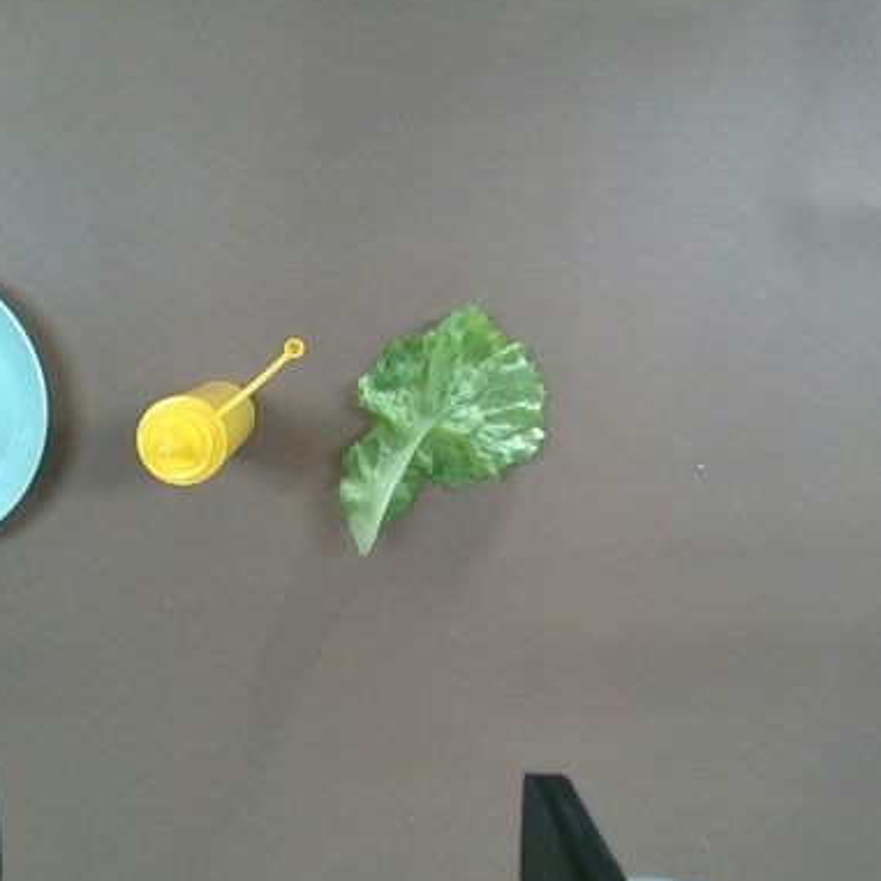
Query: Does the yellow squeeze bottle appear on the left or right relative to the tool tip?
Result: Left.
Query: From this vantage point, how far off is the yellow squeeze bottle? Roughly is fine. Don't use digits.
Result: Forty-six centimetres.
Query: I'm the arm. In my wrist camera, how far is the yellow squeeze bottle above or below where I'm pointing? Roughly is fine. Don't use digits.
Result: Up by four centimetres.
